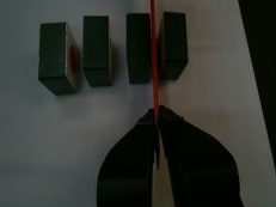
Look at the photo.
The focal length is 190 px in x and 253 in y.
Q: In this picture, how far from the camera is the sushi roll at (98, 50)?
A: About 13.7 centimetres.
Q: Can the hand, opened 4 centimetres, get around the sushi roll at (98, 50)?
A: yes
